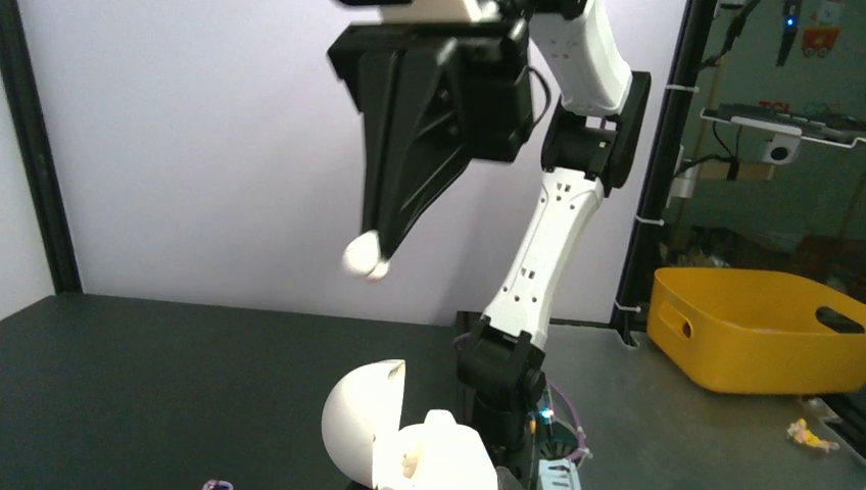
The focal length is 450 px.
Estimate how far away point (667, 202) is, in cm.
71.2
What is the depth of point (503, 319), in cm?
45.9
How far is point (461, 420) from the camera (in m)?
0.56
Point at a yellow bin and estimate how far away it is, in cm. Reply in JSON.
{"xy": [717, 303], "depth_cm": 79.4}
